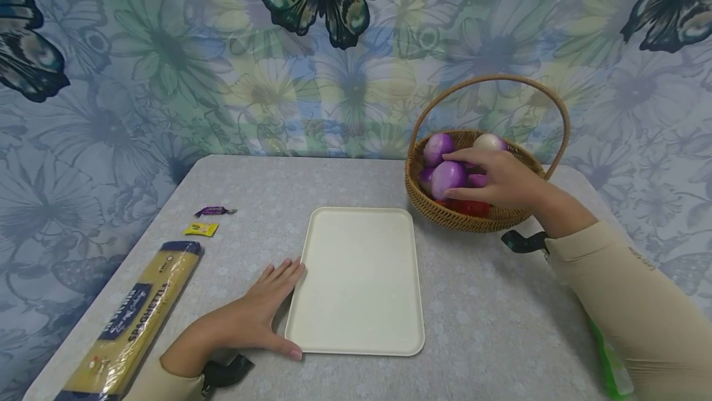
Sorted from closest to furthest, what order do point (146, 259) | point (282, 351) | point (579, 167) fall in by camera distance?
1. point (282, 351)
2. point (146, 259)
3. point (579, 167)

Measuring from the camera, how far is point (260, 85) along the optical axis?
21.34 inches

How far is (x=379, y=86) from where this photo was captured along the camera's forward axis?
0.56m

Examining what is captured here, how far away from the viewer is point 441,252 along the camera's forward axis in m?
0.52

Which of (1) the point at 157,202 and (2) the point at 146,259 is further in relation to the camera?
(1) the point at 157,202

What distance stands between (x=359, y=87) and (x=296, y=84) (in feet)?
0.43

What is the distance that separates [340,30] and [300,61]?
0.360 feet

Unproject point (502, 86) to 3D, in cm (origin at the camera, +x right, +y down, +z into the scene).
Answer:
(27.6, -25.0, 53.5)

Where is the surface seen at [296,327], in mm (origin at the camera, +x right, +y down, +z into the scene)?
(-108, 228, 424)

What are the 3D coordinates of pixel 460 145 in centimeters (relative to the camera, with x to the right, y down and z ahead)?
(22.3, -13.8, 62.1)

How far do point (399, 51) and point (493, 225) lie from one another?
0.39 meters

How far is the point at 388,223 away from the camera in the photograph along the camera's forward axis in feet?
1.82

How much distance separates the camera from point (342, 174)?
25.98 inches

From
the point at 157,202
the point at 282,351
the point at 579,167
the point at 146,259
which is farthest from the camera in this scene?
the point at 579,167

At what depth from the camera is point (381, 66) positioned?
0.53m

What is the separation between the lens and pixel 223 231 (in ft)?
1.81

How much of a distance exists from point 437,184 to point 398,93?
0.26 m

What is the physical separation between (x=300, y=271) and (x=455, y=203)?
33.6 cm

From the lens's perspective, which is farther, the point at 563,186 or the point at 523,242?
the point at 563,186

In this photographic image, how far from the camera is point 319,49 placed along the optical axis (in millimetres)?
500

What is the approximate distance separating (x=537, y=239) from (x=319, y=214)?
393 millimetres

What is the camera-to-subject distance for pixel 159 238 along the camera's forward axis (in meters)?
0.54

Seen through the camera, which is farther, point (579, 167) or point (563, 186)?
point (579, 167)
